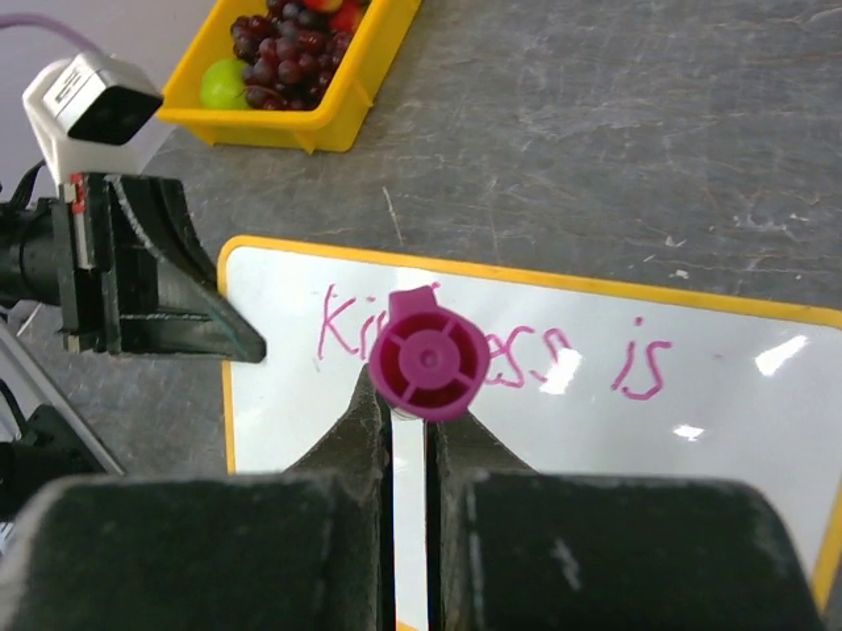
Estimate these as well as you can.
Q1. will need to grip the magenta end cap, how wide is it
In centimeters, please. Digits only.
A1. 1.8

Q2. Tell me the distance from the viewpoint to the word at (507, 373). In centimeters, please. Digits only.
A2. 22.7

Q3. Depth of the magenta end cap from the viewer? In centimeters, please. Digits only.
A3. 8.1

